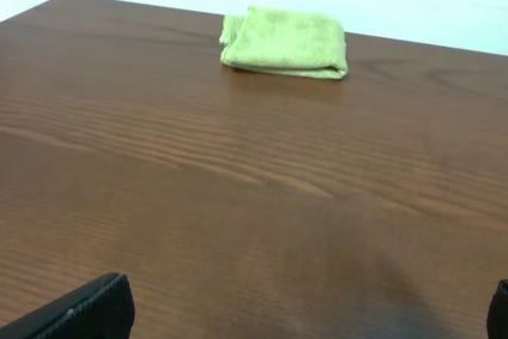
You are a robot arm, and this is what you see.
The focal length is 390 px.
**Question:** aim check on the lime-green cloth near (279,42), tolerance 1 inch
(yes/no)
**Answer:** No

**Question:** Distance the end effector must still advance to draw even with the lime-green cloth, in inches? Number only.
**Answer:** 16.3

